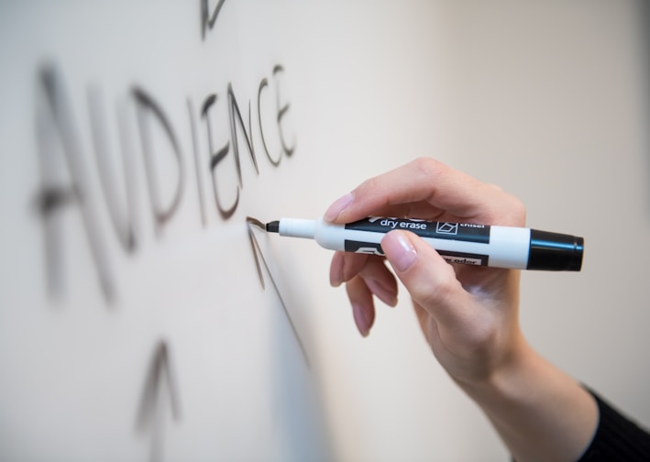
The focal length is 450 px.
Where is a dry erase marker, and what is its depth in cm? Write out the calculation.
Location: (447, 242)
Edges: (266, 225), (582, 250)
Apparent span = sqrt((582 - 266)^2 + (250 - 225)^2) = 317 px
Physical span ≈ 12.1 cm
Depth = focal length * physical span / apparent span = 450 * 12.1 / 317 = 17.2 cm
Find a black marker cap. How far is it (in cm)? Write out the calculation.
Location: (555, 251)
Edges: (530, 249), (581, 254)
Apparent span = sqrt((581 - 530)^2 + (254 - 249)^2) = 51 px
Physical span ≈ 2.0 cm
Depth = focal length * physical span / apparent span = 450 * 2.0 / 51 = 17.6 cm
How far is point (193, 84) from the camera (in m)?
0.149
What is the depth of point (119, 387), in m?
0.120
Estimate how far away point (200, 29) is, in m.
0.153
